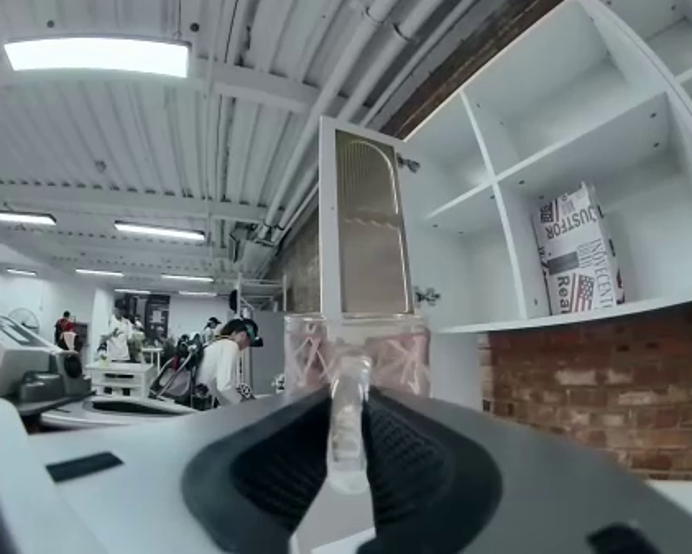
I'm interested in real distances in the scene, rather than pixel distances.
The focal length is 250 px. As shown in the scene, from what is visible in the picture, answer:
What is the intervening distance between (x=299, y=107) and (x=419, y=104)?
2.713 ft

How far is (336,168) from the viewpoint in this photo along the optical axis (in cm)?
65.3

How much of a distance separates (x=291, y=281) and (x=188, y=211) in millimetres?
1637

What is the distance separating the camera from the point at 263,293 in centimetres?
333.8

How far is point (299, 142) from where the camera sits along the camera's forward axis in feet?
5.210

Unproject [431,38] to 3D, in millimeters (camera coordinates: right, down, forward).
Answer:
(412, -1141, 861)

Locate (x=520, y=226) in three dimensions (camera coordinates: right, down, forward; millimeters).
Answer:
(399, -113, 492)

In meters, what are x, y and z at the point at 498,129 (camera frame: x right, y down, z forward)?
(0.454, -0.433, 0.593)

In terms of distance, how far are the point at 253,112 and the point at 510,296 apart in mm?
2142

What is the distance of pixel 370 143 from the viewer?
734 millimetres

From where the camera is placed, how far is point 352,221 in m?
0.639

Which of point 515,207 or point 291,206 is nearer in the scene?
point 515,207

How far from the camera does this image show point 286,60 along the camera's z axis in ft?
4.279

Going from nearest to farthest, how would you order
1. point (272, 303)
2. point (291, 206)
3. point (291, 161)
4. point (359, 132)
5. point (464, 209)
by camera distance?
1. point (464, 209)
2. point (359, 132)
3. point (291, 161)
4. point (291, 206)
5. point (272, 303)

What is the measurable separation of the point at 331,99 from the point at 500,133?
3.417 ft

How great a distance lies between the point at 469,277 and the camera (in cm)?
80.7

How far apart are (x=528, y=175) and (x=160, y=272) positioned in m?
4.682

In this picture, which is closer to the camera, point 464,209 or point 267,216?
point 464,209

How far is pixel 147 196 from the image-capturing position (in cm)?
258.1

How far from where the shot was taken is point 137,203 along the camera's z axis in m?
2.518

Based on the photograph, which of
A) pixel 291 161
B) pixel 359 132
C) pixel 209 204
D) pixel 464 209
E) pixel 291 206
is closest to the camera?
pixel 464 209

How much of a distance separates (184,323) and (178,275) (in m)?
0.872

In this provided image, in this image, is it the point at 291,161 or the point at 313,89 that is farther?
the point at 291,161
